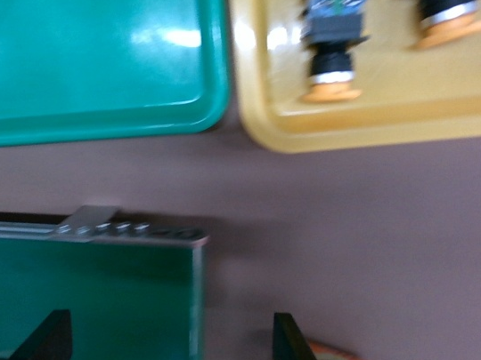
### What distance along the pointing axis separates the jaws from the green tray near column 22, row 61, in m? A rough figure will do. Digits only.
0.14

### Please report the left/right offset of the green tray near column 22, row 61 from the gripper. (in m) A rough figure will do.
left by 0.13

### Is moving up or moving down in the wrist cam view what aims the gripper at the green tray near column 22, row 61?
up

